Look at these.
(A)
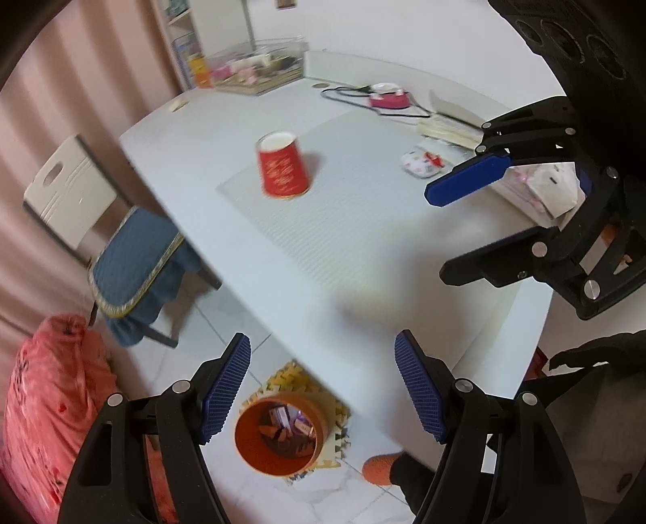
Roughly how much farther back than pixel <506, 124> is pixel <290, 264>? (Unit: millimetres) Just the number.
186
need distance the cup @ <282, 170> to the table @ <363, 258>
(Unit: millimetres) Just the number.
150
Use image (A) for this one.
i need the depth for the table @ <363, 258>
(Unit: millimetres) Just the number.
280
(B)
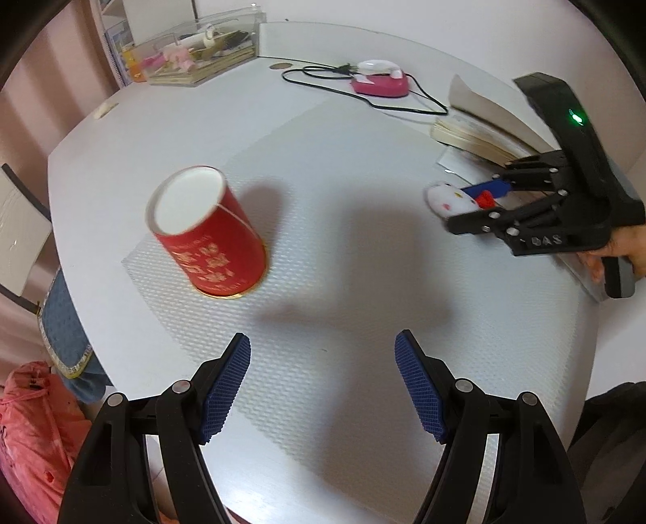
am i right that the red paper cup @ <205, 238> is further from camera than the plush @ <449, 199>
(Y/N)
N
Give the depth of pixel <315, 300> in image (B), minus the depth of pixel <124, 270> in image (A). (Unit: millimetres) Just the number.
-509
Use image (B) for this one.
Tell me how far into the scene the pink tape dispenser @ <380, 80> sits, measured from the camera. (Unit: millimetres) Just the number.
291
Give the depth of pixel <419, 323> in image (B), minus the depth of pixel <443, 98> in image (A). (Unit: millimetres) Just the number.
-227
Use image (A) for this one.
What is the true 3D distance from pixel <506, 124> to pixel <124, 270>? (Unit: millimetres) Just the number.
1014
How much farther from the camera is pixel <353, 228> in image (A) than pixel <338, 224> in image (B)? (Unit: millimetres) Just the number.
95
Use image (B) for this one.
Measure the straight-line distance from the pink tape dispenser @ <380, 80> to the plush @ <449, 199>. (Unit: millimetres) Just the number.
267
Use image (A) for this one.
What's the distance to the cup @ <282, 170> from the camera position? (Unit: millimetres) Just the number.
290
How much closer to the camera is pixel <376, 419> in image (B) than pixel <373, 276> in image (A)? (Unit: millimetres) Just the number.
123
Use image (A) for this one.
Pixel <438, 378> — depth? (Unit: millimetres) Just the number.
78
